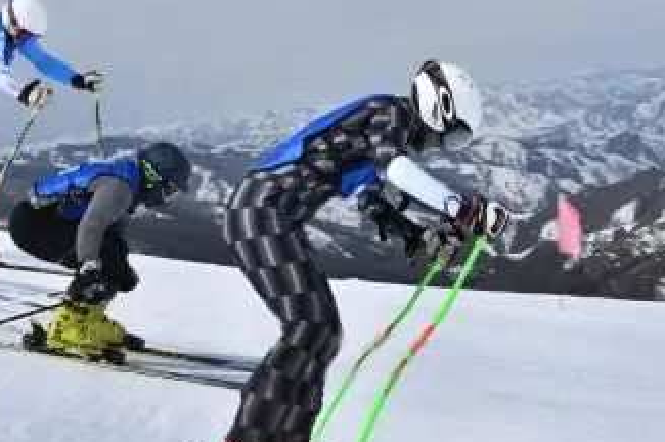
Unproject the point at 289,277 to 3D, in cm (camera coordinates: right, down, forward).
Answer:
(-25, 33, 586)

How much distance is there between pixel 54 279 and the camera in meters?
14.0

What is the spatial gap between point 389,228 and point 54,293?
7004 millimetres

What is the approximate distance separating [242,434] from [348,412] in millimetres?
2365

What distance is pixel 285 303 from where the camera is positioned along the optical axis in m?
5.86

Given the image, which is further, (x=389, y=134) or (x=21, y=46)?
(x=21, y=46)

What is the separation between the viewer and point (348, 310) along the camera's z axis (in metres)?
15.1

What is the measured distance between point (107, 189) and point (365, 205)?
12.1 ft

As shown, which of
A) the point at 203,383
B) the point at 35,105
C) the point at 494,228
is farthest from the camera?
the point at 35,105

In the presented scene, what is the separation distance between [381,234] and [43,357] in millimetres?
3995

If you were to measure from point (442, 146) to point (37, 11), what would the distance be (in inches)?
288

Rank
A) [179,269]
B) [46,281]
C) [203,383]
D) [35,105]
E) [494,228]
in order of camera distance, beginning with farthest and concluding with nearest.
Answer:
[179,269]
[46,281]
[35,105]
[203,383]
[494,228]

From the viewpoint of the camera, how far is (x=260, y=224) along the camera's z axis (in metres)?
5.94

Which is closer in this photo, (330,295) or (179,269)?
(330,295)

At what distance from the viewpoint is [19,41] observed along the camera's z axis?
11.6 m

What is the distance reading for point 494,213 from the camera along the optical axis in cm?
531

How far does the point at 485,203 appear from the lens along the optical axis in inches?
207

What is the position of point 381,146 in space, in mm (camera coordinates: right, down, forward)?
(281, -427, 5658)

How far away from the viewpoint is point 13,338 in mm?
9463

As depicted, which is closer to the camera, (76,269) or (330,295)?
(330,295)

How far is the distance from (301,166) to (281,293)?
2.50ft

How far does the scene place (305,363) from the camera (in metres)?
5.77

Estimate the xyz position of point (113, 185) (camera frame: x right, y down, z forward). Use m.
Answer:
(-2.01, -0.33, 9.16)
